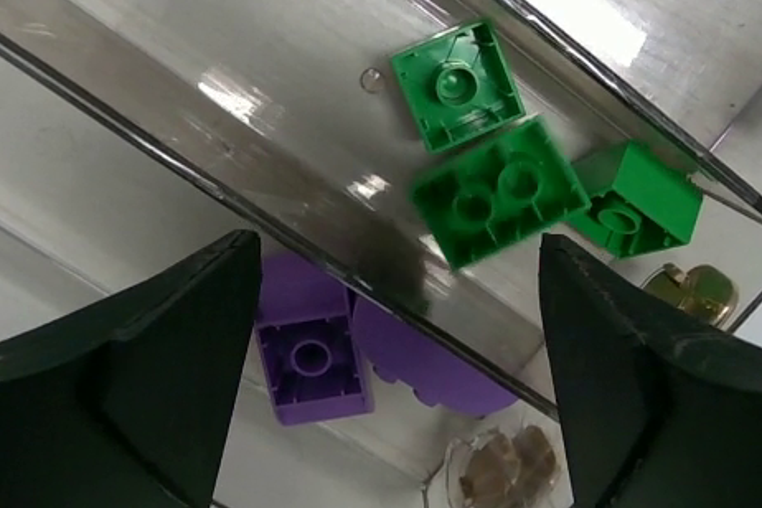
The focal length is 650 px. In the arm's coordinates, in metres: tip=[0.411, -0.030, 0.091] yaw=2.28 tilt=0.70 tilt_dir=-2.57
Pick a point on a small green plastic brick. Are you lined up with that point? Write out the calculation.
Small green plastic brick: at (503, 192)
Where the gripper would land if lowered vertically: (380, 182)
Error right in the image ≈ 0.034 m
Error up in the image ≈ 0.004 m
Image right, in the arm's axes = (cos(yaw), sin(yaw)) = (cos(2.28), sin(2.28)) = (-0.651, 0.759)
Image up, in the arm's axes = (-sin(yaw), cos(yaw)) = (-0.759, -0.651)
Move = error right · image right + error up · image up = 0.034 · (-0.651, 0.759) + 0.004 · (-0.759, -0.651) = (-0.025, 0.023) m
New position = tip + move = (0.411, -0.030) + (-0.025, 0.023) = (0.386, -0.007) m
Distance to move = √((-0.025)² + 0.023²) = 0.034 m
Lined up (within 0.02 m)? 0.034 ≥ 0.02, so no
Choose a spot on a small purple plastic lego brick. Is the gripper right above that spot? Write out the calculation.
Small purple plastic lego brick: at (312, 362)
Where the gripper would land if lowered vertically: (380, 182)
Error right in the image ≈ -0.024 m
Error up in the image ≈ -0.057 m
Image right, in the arm's axes = (cos(yaw), sin(yaw)) = (cos(2.28), sin(2.28)) = (-0.651, 0.759)
Image up, in the arm's axes = (-sin(yaw), cos(yaw)) = (-0.759, -0.651)
Move = error right · image right + error up · image up = -0.024 · (-0.651, 0.759) + (-0.057) · (-0.759, -0.651) = (0.059, 0.019) m
New position = tip + move = (0.411, -0.030) + (0.059, 0.019) = (0.470, -0.011) m
Distance to move = √(0.059² + 0.019²) = 0.062 m
Lined up (within 0.02 m)? 0.062 ≥ 0.02, so no
